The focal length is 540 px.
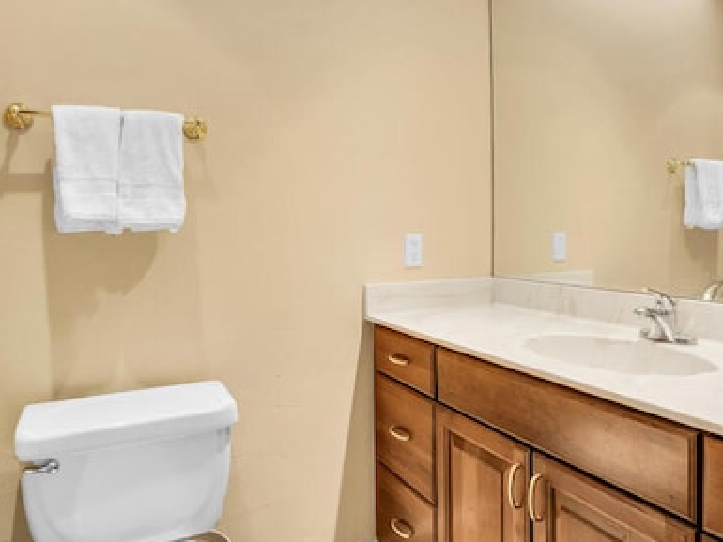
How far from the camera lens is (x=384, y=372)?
71.8 inches

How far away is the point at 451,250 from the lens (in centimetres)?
201

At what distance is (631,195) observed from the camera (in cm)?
170

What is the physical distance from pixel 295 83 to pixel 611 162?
108cm

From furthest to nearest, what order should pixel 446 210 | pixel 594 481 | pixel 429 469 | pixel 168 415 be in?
pixel 446 210 > pixel 429 469 > pixel 168 415 > pixel 594 481

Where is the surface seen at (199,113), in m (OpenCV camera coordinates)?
(-0.47, -0.47, 1.58)

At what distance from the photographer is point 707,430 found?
848 millimetres

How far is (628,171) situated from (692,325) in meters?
0.53

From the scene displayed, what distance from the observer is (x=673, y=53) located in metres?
1.53

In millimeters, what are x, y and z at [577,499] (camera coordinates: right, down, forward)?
(437, 458, 1104)

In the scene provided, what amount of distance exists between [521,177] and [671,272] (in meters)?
0.66

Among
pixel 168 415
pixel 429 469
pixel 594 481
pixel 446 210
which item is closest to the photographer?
pixel 594 481

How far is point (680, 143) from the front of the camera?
1.52 m

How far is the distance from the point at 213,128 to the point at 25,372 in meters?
0.82

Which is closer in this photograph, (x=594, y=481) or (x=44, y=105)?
(x=594, y=481)

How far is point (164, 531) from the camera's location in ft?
4.52

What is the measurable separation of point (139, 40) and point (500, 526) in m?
1.59

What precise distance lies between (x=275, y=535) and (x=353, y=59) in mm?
1577

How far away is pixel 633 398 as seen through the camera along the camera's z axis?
3.13 feet

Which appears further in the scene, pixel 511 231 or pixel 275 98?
pixel 511 231

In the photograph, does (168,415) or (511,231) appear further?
(511,231)

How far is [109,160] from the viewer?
139cm

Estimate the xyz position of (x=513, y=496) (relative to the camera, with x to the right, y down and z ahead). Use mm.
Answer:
(350, 511, 1256)
